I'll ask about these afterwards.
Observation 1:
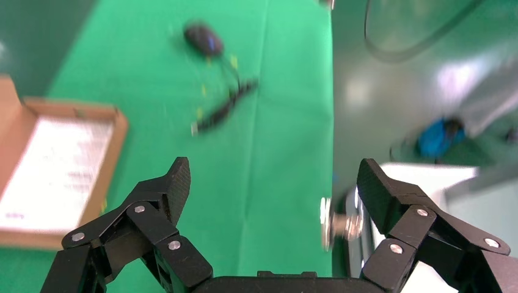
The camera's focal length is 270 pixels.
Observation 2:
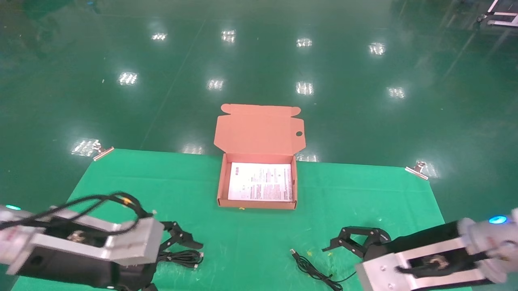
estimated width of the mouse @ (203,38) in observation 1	5.8 cm
